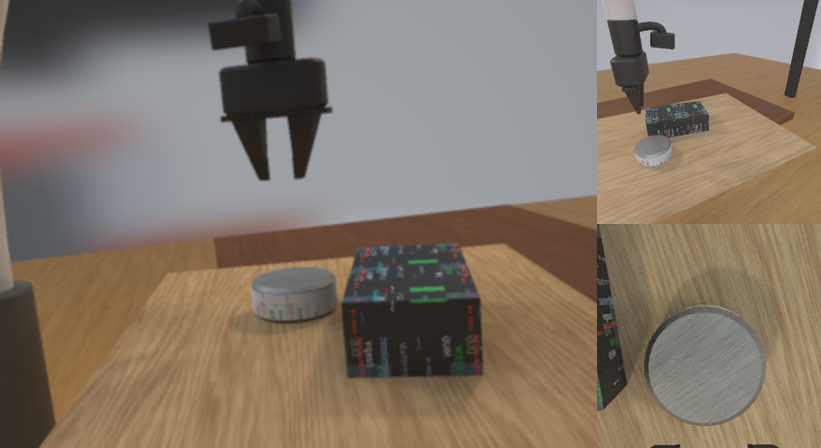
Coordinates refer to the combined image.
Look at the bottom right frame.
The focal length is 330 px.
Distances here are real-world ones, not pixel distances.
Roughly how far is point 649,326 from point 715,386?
72mm

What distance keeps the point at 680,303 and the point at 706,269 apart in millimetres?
33

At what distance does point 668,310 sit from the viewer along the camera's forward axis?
25.3 cm

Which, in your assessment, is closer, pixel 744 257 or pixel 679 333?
pixel 679 333

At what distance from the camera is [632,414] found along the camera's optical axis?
26.4 centimetres

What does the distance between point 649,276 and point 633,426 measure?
12.1 centimetres

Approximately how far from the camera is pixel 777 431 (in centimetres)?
26.5

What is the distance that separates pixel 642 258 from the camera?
0.249 m

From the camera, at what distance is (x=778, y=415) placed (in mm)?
263

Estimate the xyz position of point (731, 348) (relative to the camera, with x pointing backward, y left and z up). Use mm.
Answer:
(-221, -15, -9)

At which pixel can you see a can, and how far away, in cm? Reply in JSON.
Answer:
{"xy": [704, 366], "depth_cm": 22.3}

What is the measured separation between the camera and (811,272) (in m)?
0.248

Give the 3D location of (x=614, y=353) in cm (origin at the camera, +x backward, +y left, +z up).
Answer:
(-23.9, 6.9, -1.2)

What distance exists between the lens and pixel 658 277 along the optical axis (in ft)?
0.821

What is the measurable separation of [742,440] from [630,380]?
10.3 centimetres

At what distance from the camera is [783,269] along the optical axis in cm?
24.8
